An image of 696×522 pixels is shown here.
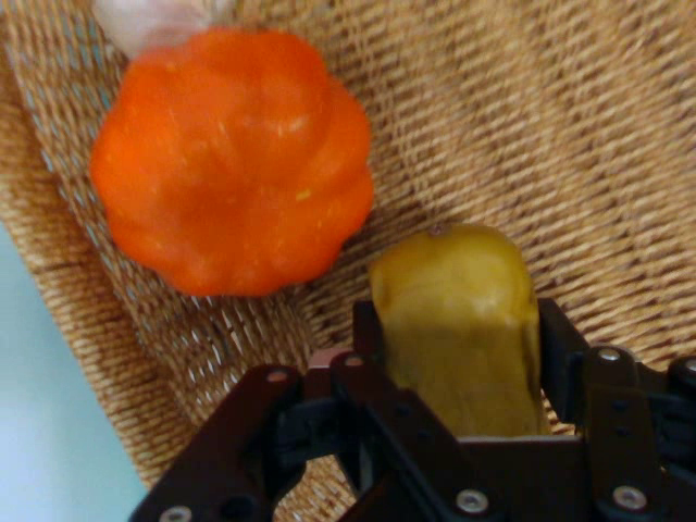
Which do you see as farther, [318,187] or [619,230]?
[619,230]

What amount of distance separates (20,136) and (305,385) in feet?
0.390

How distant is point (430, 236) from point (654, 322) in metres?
0.092

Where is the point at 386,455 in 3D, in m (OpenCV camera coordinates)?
(0.006, 0.033, 0.113)

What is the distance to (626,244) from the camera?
22.7 cm

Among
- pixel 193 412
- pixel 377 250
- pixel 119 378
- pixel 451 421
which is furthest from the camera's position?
pixel 377 250

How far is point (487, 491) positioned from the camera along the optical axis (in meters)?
0.095

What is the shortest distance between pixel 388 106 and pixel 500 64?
40mm

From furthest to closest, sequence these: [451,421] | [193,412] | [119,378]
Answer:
[193,412], [119,378], [451,421]

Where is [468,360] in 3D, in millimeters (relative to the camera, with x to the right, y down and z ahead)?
(32, 27, 175)

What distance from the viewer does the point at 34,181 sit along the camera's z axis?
19.5 centimetres

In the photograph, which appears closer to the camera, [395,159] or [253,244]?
[253,244]

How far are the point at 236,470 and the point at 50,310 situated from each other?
0.352 feet

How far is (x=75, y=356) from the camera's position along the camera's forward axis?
19.2cm

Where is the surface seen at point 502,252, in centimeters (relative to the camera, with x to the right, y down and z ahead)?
(4.3, -0.2, 18.5)

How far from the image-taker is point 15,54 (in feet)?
0.669

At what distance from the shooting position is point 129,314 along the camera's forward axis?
21.1 centimetres

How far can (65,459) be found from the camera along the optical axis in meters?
0.435

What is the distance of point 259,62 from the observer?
0.177 metres

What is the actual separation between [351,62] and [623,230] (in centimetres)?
10.9

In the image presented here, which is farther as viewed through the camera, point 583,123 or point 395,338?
point 583,123

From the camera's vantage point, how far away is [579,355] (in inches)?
6.14

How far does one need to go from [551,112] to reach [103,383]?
0.166 m
